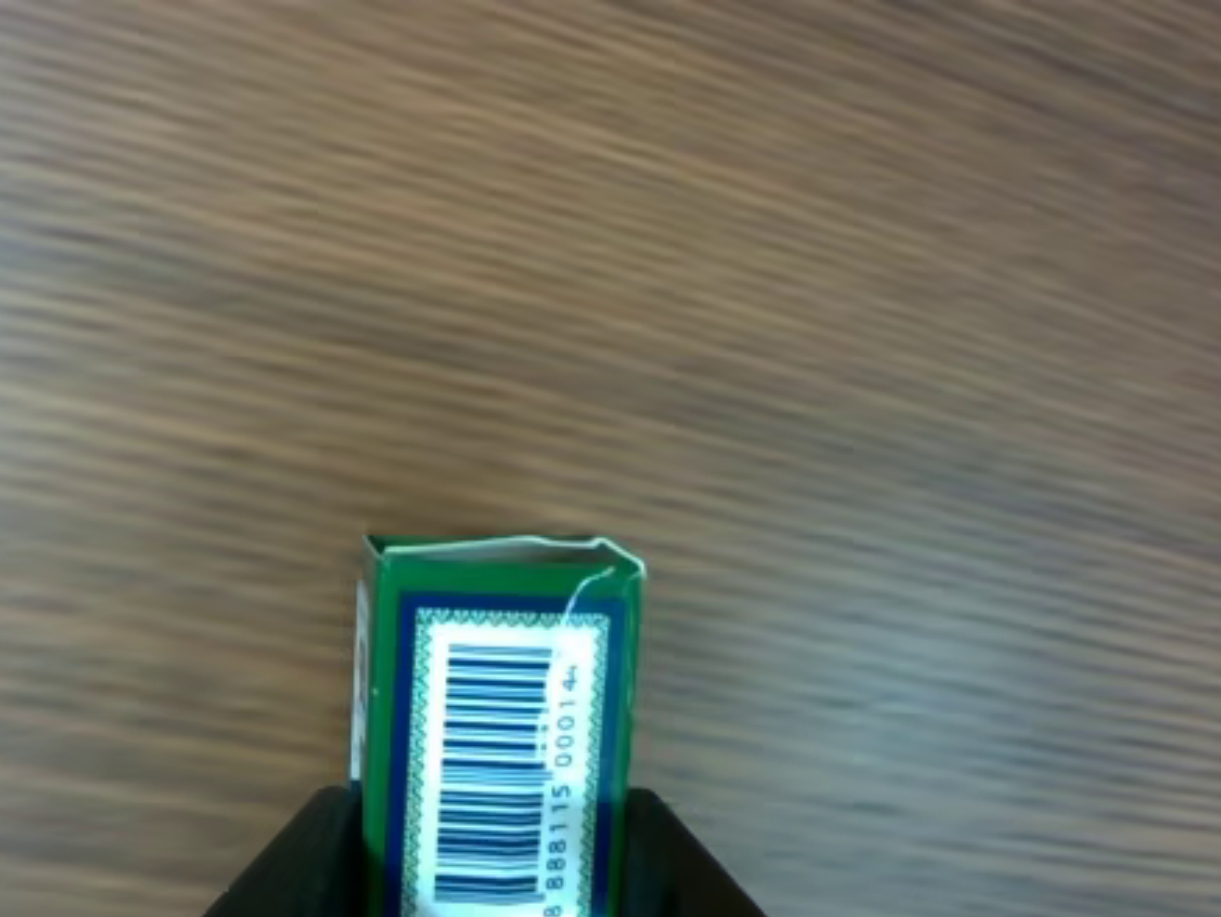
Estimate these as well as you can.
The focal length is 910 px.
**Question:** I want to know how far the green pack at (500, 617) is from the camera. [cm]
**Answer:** Approx. 8.2 cm

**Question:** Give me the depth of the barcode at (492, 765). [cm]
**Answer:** Approx. 8.3 cm

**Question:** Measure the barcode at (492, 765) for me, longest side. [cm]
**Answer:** Approx. 2.4 cm

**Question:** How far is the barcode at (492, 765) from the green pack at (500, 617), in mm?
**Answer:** Approx. 14 mm

